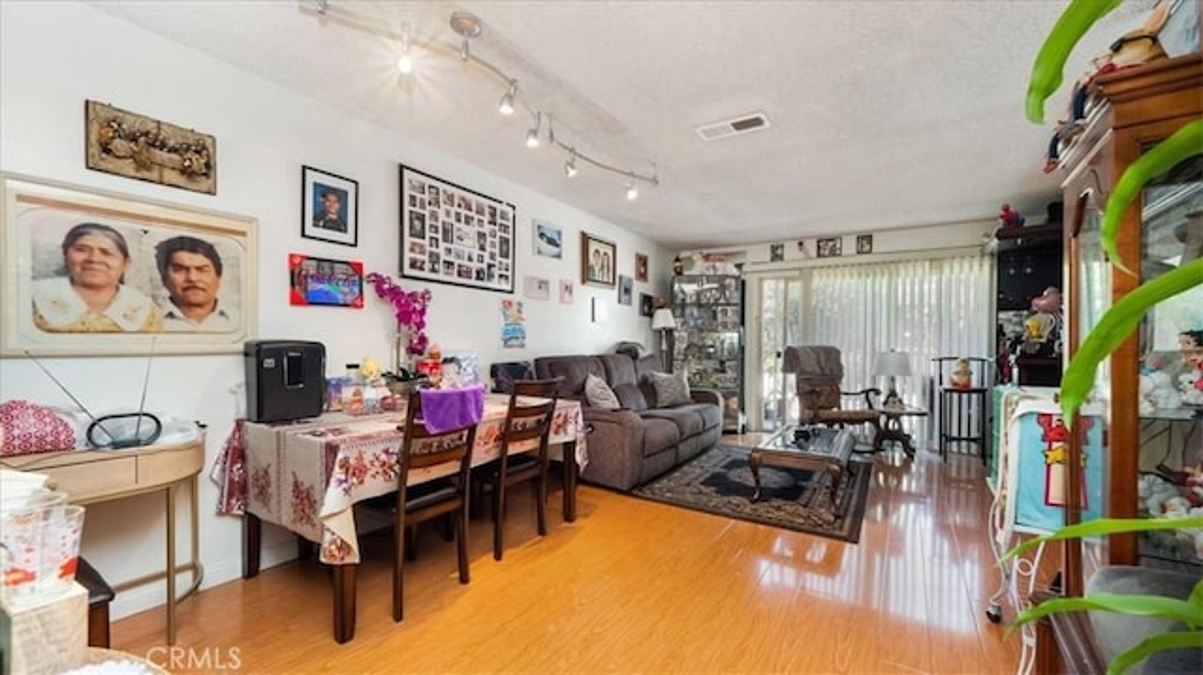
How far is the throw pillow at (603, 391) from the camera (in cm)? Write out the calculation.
Edges: (589, 373), (611, 410)
Real size ~ 35.2 cm
Size in the image = sqrt((611 - 589)**2 + (410 - 373)**2) = 43 px
Focal length ~ 490 px
Distance from the camera = focal length * real size / size in the image = 490 * 35.2 / 43 = 401.1 cm
